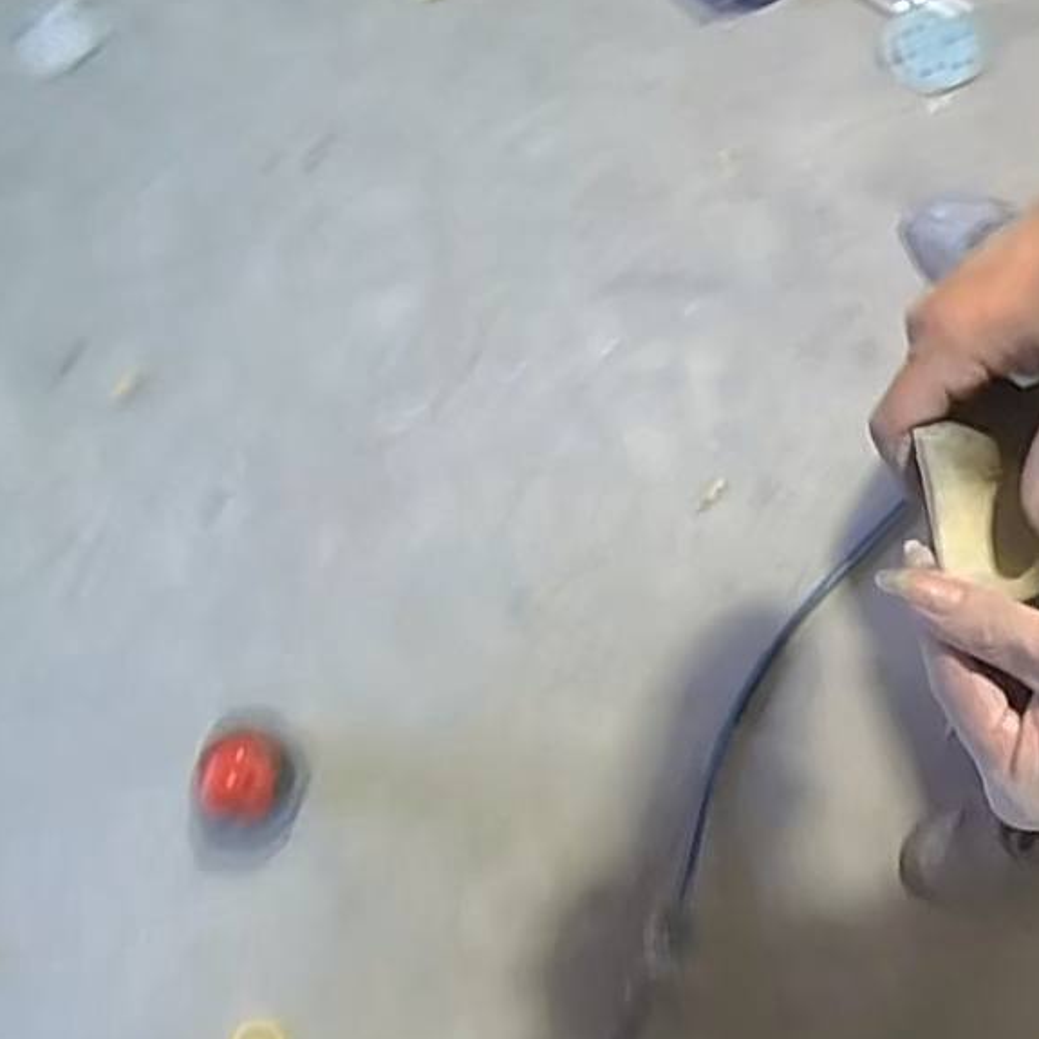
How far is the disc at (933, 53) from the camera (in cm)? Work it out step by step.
Edges: (883, 51), (983, 51)
Actual size ~ 12.8 cm
Size in pixels = 983 - 883 = 100 px
Focal length ~ 1020 px
Depth = focal length * actual size / size in pixels = 1020 * 12.8 / 100 = 130.6 cm
